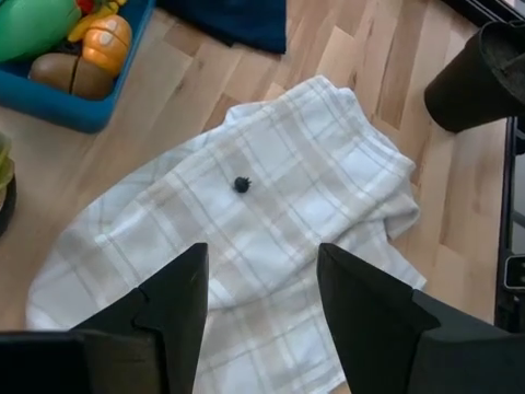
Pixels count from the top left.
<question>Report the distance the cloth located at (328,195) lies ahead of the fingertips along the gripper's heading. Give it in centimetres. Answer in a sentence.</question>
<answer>Along the tool axis, the cloth located at (328,195) sits beyond the tool tip by 25.2 cm.</answer>
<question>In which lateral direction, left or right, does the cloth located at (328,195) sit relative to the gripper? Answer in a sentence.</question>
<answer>The cloth located at (328,195) is positioned to the gripper's right.</answer>
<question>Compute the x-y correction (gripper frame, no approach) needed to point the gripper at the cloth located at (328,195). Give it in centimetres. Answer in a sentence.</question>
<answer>The sideways and vertical offset from the gripper's axis to the cloth located at (328,195) is 8.4 cm right and 6.6 cm down.</answer>
